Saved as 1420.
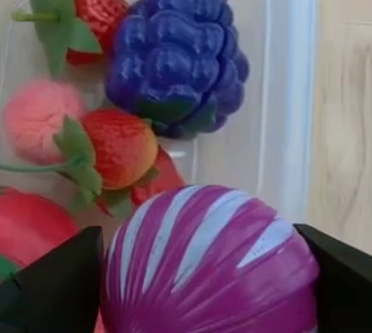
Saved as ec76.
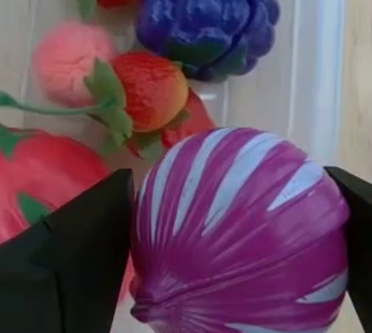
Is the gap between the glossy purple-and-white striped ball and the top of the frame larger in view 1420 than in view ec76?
yes
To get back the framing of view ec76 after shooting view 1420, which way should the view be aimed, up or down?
down
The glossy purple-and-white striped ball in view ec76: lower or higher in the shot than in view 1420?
higher
